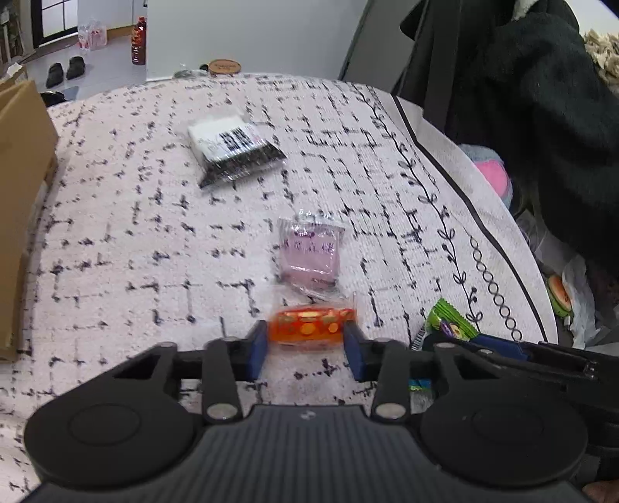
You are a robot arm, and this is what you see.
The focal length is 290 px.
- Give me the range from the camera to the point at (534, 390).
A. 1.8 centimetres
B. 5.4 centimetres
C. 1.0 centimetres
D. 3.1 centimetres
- B. 5.4 centimetres
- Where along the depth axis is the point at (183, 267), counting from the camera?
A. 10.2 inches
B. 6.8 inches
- B. 6.8 inches
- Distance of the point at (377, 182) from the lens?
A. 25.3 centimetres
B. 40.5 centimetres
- A. 25.3 centimetres
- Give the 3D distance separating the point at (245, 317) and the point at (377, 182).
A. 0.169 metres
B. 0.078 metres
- A. 0.169 metres
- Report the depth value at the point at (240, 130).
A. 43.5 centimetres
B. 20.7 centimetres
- B. 20.7 centimetres
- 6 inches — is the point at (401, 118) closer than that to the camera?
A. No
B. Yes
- A. No
